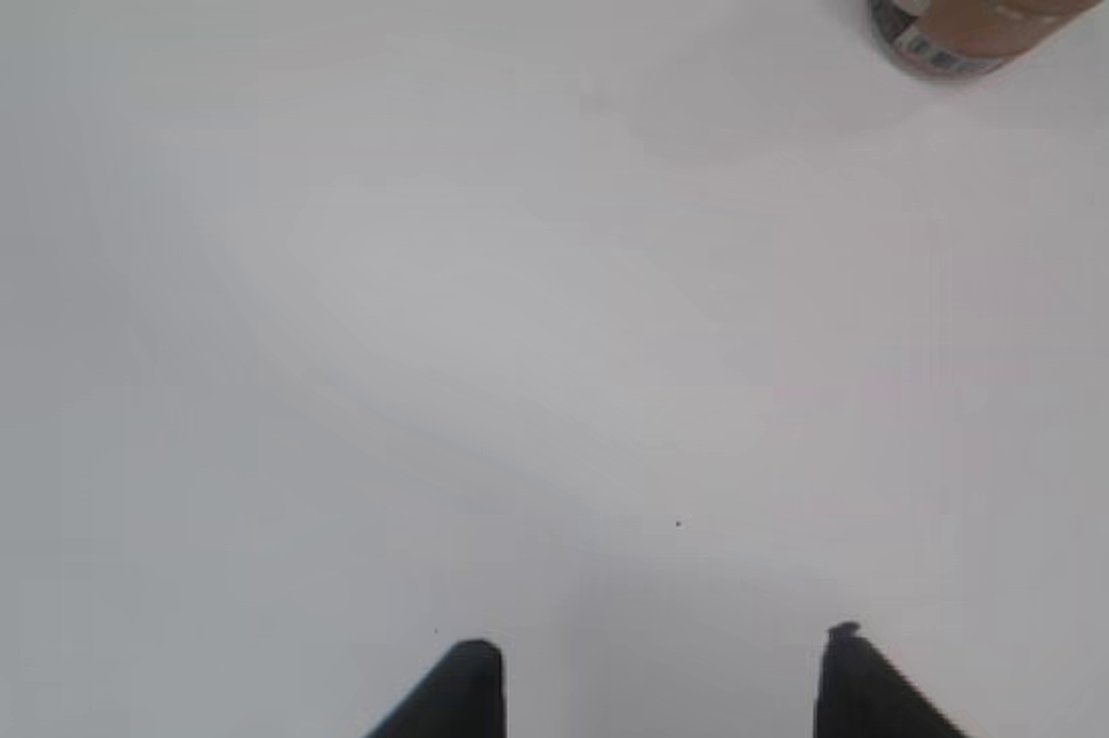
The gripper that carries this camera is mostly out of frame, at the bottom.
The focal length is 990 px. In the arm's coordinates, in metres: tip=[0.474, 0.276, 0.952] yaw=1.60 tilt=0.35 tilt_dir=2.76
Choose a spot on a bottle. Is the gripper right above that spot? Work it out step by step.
Bottle: pixel (946, 39)
Where the gripper would land: (570, 525)
Error right in the picture ≈ 0.101 m
Error up in the picture ≈ 0.137 m
Picture right, in the arm's axes = (cos(yaw), sin(yaw)) = (cos(1.60), sin(1.60)) = (-0.029, 1.000)
Picture up, in the arm's axes = (-sin(yaw), cos(yaw)) = (-1.000, -0.029)
Move = error right × picture right + error up × picture up = 0.101 × (-0.029, 1.000) + 0.137 × (-1.000, -0.029) = (-0.140, 0.097) m
Goal = tip + move = (0.474, 0.276) + (-0.140, 0.097) = (0.334, 0.373) m
Distance to move = √((-0.140)² + 0.097²) = 0.170 m
Lined up (within 0.02 m)? 0.170 ≥ 0.02, so no
